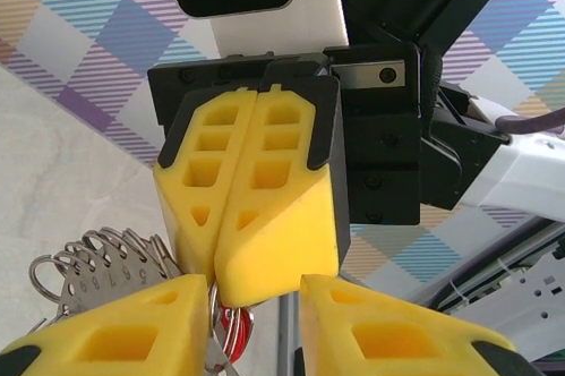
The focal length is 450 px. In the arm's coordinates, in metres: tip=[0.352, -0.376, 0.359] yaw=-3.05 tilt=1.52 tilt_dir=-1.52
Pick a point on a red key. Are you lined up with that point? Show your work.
Red key: at (234, 327)
Where the gripper would land if lowered straight down: (206, 339)
Gap right in the picture ≈ 0.009 m
Gap up in the picture ≈ 0.007 m
Picture right, in the arm's axes = (cos(yaw), sin(yaw)) = (cos(-3.05), sin(-3.05)) = (-0.996, -0.091)
Picture up, in the arm's axes = (-sin(yaw), cos(yaw)) = (0.091, -0.996)
Move = gap right * picture right + gap up * picture up = 0.009 * (-0.996, -0.091) + 0.007 * (0.091, -0.996) = (-0.008, -0.008) m
New position = tip + move = (0.352, -0.376) + (-0.008, -0.008) = (0.344, -0.384) m
Length of the move = sqrt((-0.008)^2 + (-0.008)^2) = 0.011 m
Lined up (within 0.02 m)? 0.011 < 0.02, so yes
